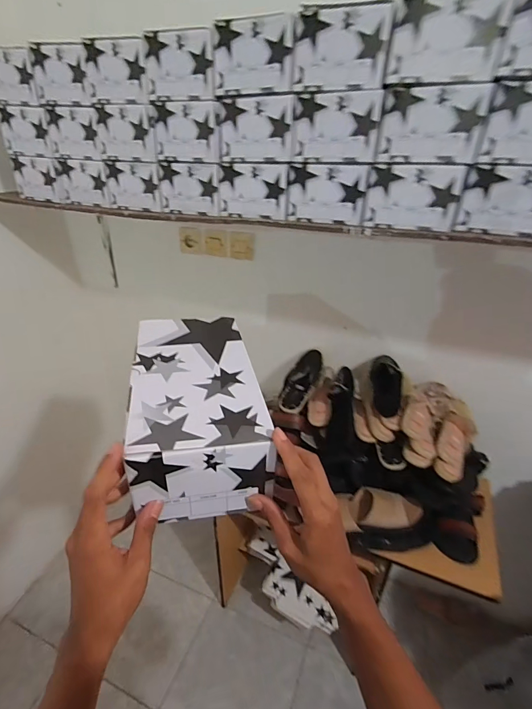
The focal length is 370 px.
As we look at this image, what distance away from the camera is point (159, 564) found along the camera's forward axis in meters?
1.596

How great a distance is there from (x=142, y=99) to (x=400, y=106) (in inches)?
19.91

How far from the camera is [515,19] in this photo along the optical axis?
1.886 feet

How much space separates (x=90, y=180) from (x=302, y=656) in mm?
1702

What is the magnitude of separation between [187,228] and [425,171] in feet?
2.475

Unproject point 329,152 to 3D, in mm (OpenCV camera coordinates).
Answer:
(109, -361, 718)

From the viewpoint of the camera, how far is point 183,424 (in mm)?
366

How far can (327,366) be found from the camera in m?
1.249

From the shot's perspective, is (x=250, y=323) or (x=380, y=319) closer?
(x=380, y=319)

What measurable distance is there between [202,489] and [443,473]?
771 mm

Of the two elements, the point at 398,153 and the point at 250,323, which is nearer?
the point at 398,153

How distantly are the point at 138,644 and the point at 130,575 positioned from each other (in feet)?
4.681

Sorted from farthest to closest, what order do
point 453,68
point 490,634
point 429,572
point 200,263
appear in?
point 490,634
point 200,263
point 429,572
point 453,68

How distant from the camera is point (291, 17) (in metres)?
0.657

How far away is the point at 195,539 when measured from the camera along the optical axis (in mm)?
1639

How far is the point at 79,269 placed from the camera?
143.7cm

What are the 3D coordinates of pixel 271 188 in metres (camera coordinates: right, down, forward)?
(0.006, -0.329, 0.784)

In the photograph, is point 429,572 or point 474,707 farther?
point 474,707

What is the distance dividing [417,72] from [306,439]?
0.847 meters

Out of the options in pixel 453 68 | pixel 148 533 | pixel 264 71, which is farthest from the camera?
pixel 264 71

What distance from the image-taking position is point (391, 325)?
1.082 meters

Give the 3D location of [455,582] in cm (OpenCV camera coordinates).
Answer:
(45.6, 56.0, 91.5)

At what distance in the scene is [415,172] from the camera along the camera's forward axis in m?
0.679
